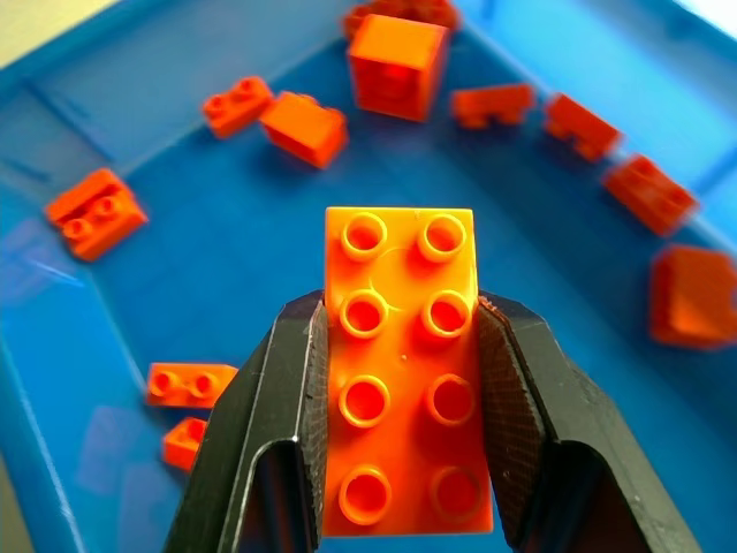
| shallower of pixel [458, 445] and pixel [244, 216] | Pixel [458, 445] |
| pixel [244, 216] ↔ the orange eight-stud brick located at [397, 381] distance | 13 cm |
| 3D dist pixel [78, 195] to pixel [458, 445] | 18 cm |
| depth of the orange eight-stud brick located at [397, 381] | 9 cm |
